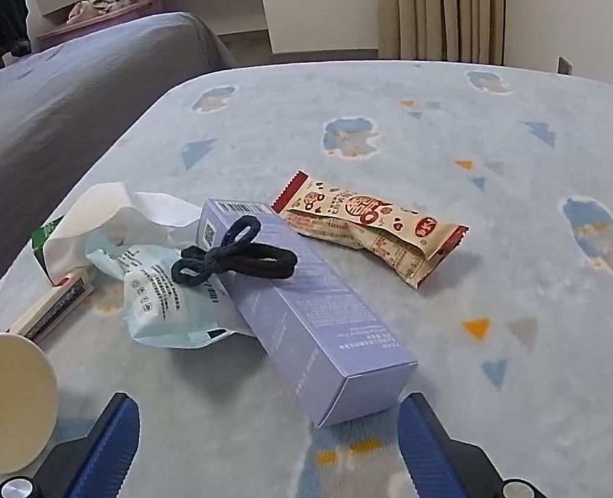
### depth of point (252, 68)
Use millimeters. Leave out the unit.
599

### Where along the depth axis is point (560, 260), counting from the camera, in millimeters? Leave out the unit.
254

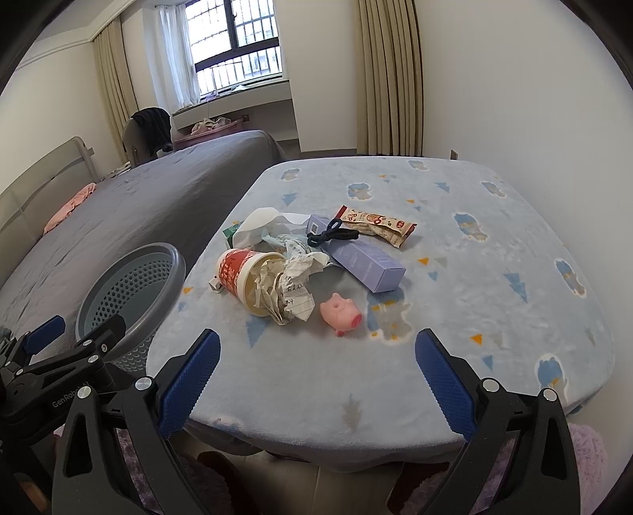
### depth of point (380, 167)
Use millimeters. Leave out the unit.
575

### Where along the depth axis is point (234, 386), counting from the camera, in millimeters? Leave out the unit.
216

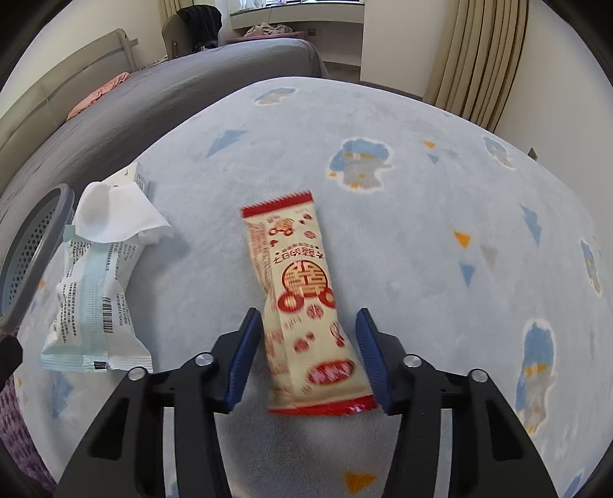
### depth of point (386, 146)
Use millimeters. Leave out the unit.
208

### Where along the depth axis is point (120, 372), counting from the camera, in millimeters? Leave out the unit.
102

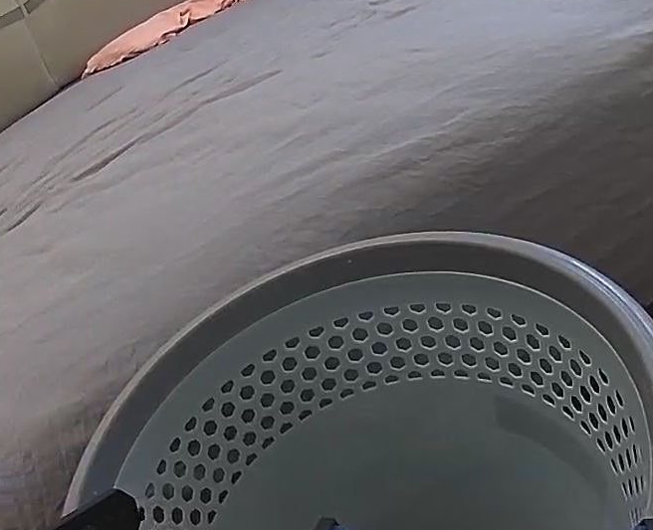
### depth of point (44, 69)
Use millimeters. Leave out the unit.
1939

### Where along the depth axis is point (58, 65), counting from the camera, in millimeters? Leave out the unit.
1957

